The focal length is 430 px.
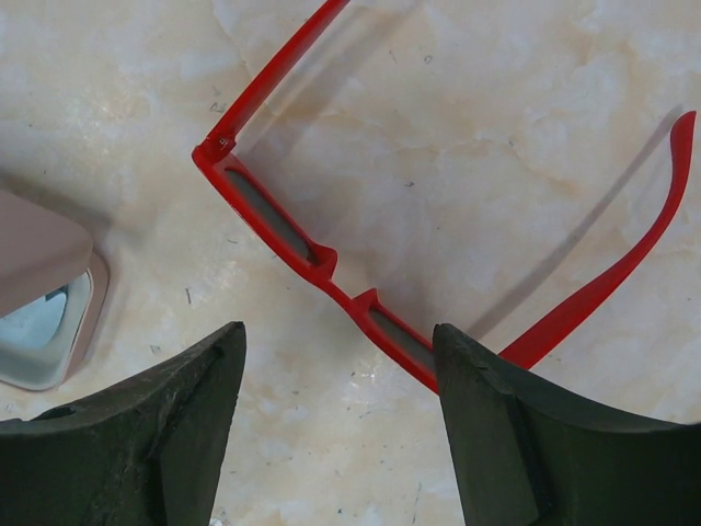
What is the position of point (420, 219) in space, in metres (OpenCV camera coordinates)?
(0.031, -0.021, 0.189)

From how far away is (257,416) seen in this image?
0.207 metres

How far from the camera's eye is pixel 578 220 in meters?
0.190

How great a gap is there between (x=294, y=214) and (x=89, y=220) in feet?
0.295

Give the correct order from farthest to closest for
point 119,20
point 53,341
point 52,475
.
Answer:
1. point 53,341
2. point 119,20
3. point 52,475

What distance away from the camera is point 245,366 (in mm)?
201

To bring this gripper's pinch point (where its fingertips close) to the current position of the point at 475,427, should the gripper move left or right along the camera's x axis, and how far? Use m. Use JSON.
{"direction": "right", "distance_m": 0.032}

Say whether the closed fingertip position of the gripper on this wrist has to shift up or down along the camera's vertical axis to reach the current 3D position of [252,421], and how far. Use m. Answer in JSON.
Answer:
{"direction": "down", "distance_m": 0.055}

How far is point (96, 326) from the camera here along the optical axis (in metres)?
0.196

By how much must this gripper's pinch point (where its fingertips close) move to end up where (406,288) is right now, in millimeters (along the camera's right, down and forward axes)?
(29, -10, 46)

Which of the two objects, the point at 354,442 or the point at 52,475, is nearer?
the point at 52,475

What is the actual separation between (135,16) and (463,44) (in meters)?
0.133

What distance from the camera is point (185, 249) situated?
189 mm

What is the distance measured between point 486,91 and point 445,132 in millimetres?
24

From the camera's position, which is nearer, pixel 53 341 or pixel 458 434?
pixel 458 434

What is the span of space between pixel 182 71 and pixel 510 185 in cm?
14.6

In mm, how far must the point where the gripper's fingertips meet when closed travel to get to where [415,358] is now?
37

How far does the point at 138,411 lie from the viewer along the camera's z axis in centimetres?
7.1

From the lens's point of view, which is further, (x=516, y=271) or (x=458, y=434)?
(x=516, y=271)

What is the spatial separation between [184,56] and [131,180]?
56mm

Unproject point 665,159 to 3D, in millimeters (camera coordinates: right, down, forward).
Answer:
(137, -47, 185)

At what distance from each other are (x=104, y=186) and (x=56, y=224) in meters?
0.029

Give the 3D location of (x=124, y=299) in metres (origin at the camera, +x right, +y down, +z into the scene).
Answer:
(-0.103, 0.015, 0.194)

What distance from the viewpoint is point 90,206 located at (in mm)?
185

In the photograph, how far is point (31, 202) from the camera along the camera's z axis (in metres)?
0.184

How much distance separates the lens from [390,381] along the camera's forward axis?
0.204m

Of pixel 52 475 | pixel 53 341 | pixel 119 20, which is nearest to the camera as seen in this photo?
pixel 52 475
